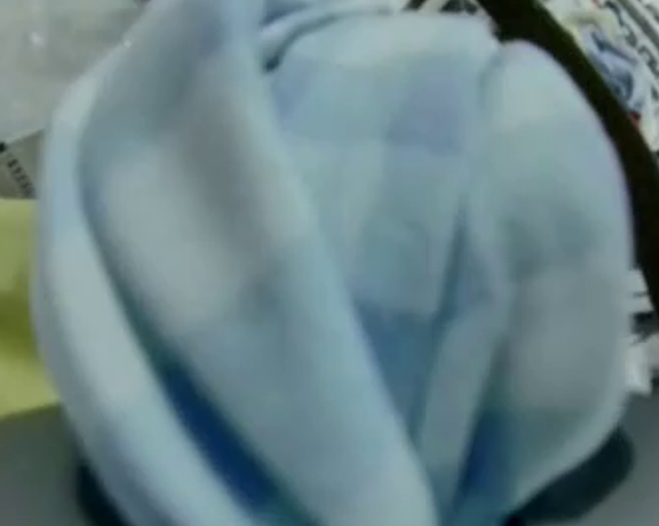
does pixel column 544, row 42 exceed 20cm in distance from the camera yes
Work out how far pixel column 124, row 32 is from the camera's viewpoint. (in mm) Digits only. 608
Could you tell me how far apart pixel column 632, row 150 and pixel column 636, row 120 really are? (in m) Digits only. 0.056
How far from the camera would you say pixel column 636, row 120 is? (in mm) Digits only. 216
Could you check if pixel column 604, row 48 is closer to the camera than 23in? yes
